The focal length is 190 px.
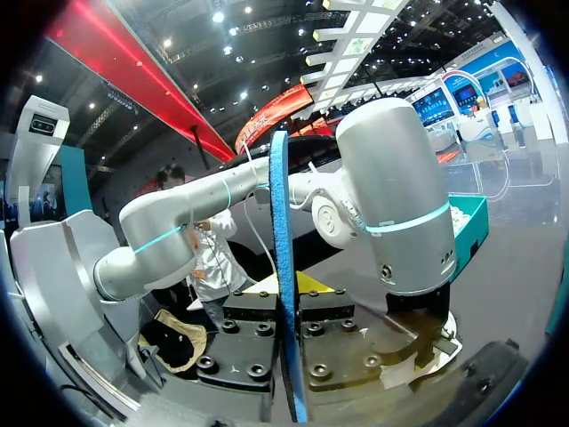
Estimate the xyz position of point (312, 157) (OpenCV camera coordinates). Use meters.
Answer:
(0.355, -0.701, 2.745)

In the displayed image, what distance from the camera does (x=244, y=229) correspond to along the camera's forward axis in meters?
2.600

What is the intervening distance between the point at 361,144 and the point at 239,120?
7.555 m

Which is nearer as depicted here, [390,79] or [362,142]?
[362,142]

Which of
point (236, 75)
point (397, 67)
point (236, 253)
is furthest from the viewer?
point (397, 67)

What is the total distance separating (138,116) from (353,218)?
6.657 meters

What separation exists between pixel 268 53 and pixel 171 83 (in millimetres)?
3047

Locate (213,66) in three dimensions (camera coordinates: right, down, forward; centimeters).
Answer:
(-218.5, -404.5, 409.0)

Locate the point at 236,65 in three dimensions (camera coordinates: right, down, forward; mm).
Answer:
(-1589, -4211, 4397)

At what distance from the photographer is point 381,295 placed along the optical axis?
50.6 centimetres

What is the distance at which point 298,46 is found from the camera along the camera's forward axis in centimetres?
441.7

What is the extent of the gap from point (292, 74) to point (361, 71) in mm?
2997

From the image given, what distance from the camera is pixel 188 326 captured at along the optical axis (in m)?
1.310

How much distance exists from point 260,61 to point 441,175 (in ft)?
20.957

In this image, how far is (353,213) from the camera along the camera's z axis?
20.2cm

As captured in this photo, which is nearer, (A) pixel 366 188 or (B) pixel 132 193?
(A) pixel 366 188

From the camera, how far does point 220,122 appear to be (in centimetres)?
640.1

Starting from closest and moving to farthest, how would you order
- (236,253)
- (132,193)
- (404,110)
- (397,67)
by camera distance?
(404,110) < (236,253) < (132,193) < (397,67)

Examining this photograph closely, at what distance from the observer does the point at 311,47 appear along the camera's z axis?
456.7 centimetres

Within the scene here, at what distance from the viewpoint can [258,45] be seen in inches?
156.45

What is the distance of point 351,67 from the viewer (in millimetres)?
5602

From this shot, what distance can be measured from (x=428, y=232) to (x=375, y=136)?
0.092m

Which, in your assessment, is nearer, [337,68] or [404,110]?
[404,110]
